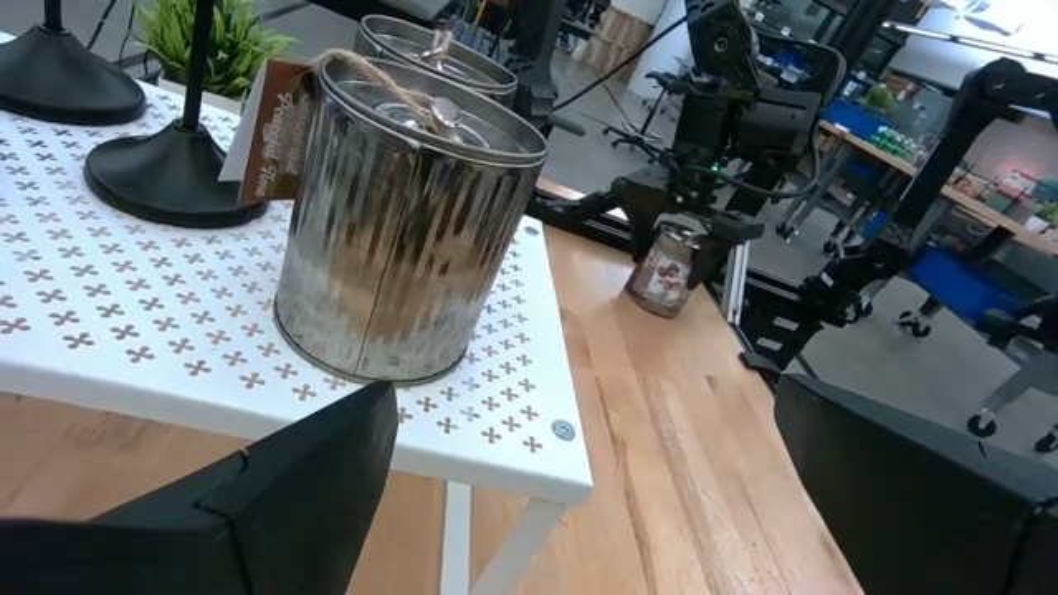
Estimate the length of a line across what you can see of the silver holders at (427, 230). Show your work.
True size ≈ 6.9 cm
Opposite edges: (295, 207), (508, 245)
Size in pixels = sqrt((508 - 295)^2 + (245 - 207)^2) = 216 px
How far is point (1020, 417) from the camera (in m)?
3.19
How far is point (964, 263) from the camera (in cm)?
315.1
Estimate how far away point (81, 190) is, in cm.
21.0
